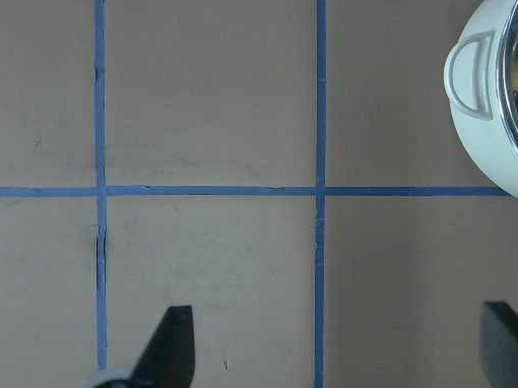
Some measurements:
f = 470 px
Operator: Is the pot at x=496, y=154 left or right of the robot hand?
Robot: Right, as far as I can tell.
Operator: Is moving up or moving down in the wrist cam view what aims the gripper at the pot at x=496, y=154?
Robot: Move up in the image.
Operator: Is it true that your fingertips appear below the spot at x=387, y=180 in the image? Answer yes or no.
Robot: Yes.
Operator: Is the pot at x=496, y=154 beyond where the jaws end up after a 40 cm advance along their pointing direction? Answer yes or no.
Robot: no
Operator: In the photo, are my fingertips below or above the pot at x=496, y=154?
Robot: In the photo, the fingertips are below the pot at x=496, y=154.
